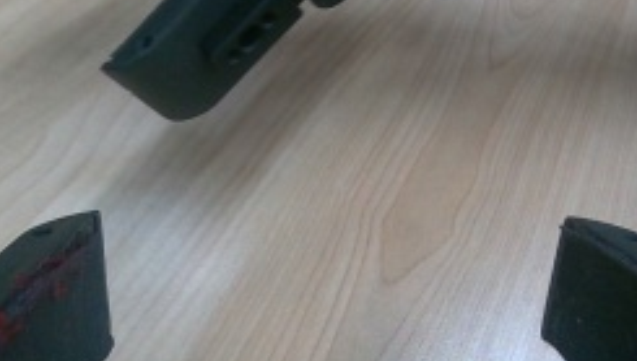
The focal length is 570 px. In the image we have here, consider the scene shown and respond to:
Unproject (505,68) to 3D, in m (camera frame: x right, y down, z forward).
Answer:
(0.083, -0.049, 0.264)

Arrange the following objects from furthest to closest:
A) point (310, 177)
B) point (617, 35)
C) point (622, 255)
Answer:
1. point (617, 35)
2. point (310, 177)
3. point (622, 255)

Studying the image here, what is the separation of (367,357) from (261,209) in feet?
0.202

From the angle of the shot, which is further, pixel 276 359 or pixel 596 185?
pixel 596 185

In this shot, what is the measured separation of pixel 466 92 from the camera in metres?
0.250

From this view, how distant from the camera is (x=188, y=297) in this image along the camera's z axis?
16.7cm

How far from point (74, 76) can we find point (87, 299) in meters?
0.158

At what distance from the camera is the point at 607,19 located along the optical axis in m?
0.303

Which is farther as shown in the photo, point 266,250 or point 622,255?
point 266,250

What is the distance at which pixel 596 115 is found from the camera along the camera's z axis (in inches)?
9.95

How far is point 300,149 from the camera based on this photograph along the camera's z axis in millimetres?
214

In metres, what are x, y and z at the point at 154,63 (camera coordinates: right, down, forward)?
(-0.034, -0.024, 0.116)

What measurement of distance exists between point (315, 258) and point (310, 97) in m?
0.076

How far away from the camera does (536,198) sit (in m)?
0.217

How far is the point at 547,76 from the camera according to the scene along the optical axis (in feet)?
0.869

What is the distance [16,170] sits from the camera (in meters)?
0.186

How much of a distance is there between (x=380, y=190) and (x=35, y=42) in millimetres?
152

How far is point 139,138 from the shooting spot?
8.03 inches

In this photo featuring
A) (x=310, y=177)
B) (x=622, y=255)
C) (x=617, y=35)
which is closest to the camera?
(x=622, y=255)

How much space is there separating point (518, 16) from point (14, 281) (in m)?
0.278

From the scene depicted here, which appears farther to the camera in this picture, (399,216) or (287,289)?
(399,216)

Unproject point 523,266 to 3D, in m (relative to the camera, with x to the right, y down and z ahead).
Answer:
(0.070, 0.030, 0.196)

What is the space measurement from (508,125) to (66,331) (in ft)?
0.665
